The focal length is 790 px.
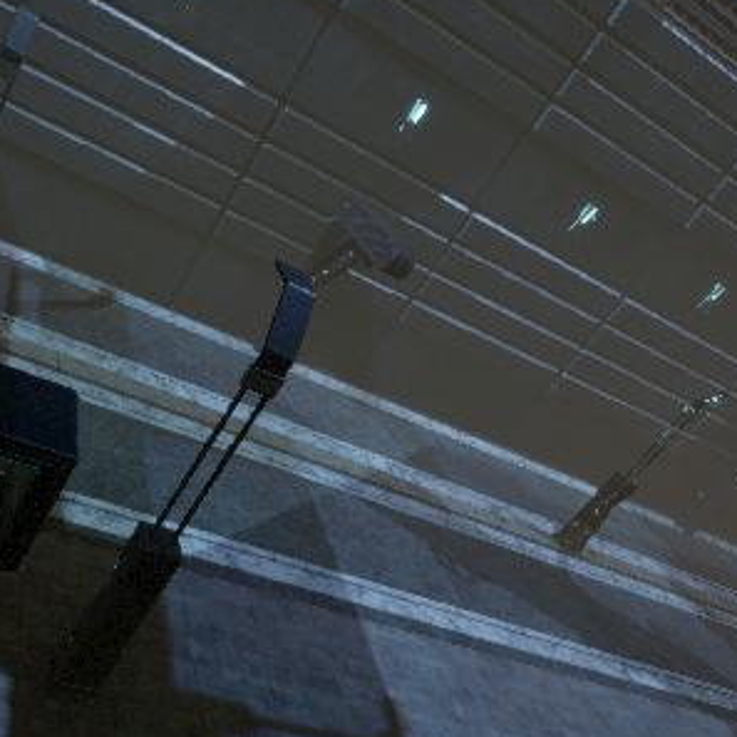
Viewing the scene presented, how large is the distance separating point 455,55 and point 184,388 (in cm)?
1007

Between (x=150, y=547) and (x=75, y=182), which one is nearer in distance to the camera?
(x=150, y=547)

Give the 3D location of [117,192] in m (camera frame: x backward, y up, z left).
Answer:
(-18.21, 4.21, 6.06)

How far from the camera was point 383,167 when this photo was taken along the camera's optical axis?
20.2 metres

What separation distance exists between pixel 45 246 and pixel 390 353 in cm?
1017

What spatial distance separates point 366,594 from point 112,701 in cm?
622

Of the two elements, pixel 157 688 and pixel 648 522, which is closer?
pixel 157 688

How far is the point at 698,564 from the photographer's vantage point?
2840 cm

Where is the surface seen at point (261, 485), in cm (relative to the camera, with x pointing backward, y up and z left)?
(-1579, -234, 224)

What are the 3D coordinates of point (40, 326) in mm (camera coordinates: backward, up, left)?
(-15703, 888, 6908)

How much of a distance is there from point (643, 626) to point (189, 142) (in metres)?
16.3

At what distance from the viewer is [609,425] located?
91.4ft

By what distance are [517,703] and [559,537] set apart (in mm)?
8162

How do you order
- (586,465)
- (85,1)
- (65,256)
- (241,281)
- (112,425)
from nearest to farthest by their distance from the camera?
1. (112,425)
2. (85,1)
3. (65,256)
4. (241,281)
5. (586,465)

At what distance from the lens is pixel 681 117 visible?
2224 centimetres

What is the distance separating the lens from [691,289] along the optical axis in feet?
84.6

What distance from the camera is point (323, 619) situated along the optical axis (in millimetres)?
13389

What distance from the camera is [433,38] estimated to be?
744 inches

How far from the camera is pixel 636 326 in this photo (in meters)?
25.6

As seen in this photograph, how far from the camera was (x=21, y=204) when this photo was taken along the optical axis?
58.3ft

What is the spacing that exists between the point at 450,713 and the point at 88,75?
47.8 ft

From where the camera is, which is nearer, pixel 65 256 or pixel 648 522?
pixel 65 256

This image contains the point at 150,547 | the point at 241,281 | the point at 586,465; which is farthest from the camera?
the point at 586,465
